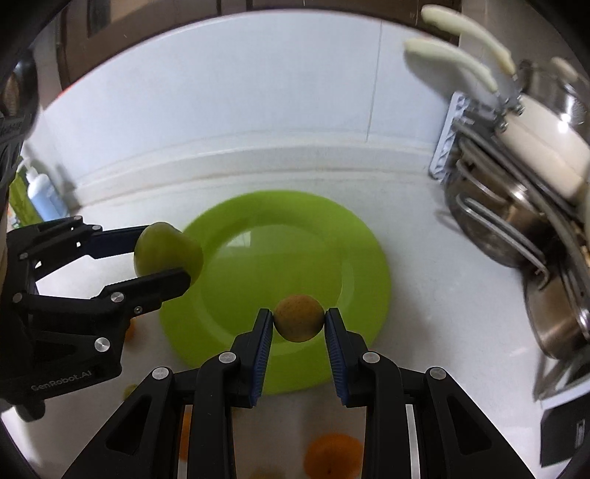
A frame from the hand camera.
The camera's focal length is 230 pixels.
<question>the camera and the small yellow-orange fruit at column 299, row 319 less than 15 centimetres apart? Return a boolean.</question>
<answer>true</answer>
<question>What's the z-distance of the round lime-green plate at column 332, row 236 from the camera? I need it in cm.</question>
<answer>23.7 centimetres</answer>
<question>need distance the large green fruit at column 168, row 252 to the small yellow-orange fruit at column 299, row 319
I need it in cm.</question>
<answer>8.6 centimetres</answer>
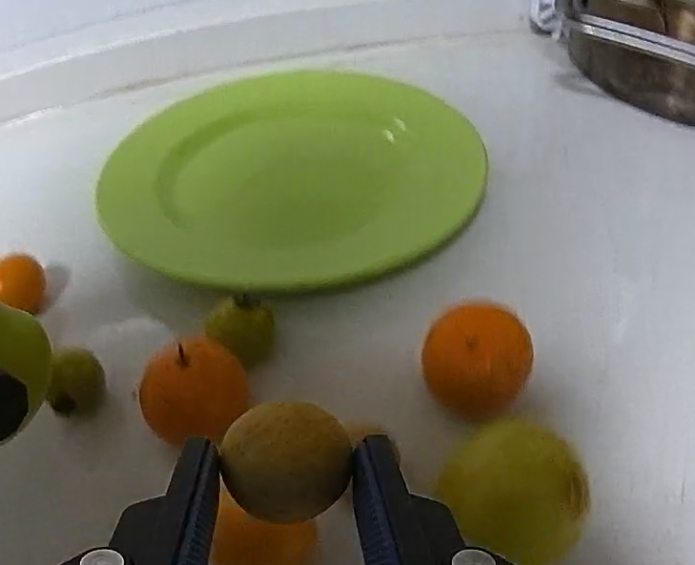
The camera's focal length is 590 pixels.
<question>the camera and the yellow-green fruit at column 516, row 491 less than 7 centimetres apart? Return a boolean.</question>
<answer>false</answer>
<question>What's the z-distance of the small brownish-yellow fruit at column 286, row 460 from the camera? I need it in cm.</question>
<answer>11.2 centimetres</answer>
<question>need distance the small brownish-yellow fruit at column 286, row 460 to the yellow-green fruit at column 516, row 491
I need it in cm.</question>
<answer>7.3 centimetres</answer>
